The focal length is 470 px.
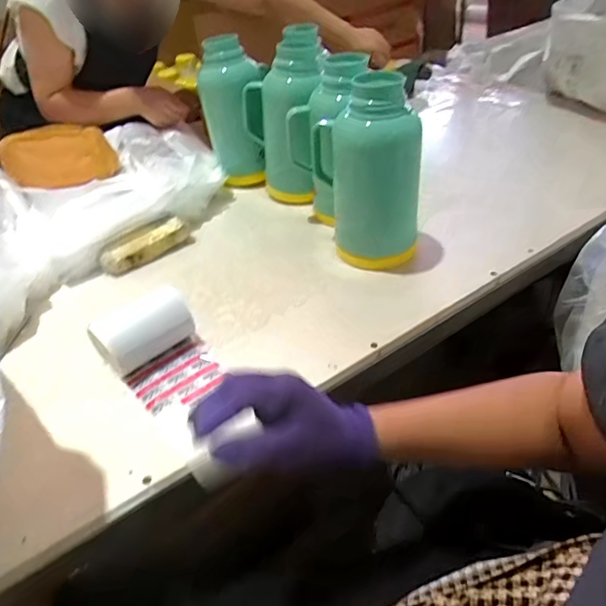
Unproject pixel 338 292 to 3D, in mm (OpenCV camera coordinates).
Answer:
(53, -16, 712)

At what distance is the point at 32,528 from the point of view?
1.548ft

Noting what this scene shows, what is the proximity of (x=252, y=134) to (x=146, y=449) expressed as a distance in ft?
1.92

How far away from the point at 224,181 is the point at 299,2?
43.5cm

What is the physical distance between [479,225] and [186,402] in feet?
2.05

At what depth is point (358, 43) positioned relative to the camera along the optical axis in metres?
1.17

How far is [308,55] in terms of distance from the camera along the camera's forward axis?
29.48 inches

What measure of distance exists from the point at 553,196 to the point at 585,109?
0.24 meters

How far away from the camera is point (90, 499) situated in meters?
0.49

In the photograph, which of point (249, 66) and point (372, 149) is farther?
point (249, 66)

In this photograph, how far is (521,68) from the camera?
1.43 metres

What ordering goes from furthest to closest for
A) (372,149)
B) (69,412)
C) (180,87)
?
(180,87), (372,149), (69,412)

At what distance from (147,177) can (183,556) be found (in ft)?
2.07

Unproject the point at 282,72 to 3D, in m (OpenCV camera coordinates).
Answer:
(-0.033, -0.376, 0.773)

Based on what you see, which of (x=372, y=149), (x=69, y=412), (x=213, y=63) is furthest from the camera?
(x=213, y=63)

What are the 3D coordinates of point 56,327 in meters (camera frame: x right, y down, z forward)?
(-0.350, 0.034, 0.674)

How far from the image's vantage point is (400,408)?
42.4cm

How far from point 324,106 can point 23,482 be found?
24.89 inches

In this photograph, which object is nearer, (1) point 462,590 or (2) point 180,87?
(1) point 462,590

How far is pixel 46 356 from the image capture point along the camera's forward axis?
634mm

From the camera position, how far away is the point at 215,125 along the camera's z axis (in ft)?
2.97

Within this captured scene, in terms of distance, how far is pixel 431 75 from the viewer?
51.31 inches

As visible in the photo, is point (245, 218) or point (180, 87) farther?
point (180, 87)
